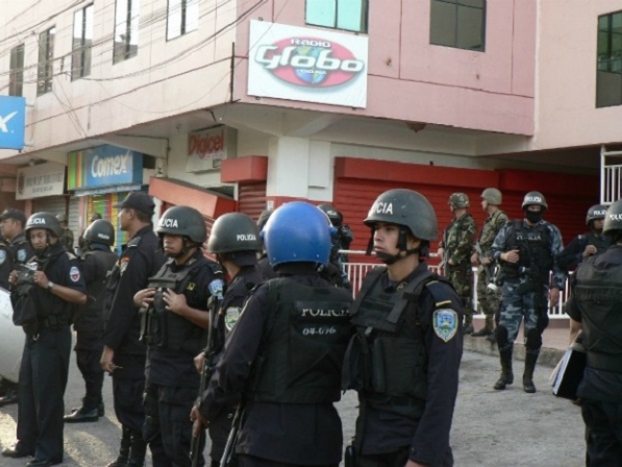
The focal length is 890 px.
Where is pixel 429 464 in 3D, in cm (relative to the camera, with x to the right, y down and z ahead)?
(46, 89, 343)

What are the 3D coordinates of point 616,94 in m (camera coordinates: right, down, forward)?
(5.14, -2.34, 14.93)

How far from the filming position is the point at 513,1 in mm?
16020

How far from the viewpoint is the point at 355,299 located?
381cm

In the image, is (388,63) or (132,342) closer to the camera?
(132,342)

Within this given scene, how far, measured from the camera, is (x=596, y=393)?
4.64m

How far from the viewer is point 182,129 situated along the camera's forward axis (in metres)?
17.5

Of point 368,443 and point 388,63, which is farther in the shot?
point 388,63

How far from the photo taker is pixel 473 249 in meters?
11.8

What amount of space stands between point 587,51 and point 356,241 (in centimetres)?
513

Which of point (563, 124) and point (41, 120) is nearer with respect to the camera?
point (563, 124)

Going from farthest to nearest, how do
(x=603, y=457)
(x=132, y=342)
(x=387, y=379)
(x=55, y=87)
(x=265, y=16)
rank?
(x=55, y=87), (x=265, y=16), (x=132, y=342), (x=603, y=457), (x=387, y=379)

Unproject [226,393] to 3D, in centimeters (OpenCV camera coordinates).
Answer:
(-36, 68, 379)

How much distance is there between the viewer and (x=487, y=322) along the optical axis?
11561mm

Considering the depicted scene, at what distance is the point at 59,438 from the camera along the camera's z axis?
6.70m

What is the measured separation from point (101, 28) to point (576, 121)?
10032 mm

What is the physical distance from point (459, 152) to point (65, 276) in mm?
11376

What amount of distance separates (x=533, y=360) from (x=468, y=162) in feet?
29.2

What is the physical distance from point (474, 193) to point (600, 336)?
42.0ft

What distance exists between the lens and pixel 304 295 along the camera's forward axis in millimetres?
3793

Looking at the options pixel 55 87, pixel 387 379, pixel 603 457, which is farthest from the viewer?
pixel 55 87

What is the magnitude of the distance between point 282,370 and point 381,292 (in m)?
0.53

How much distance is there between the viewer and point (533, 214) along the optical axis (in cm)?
874
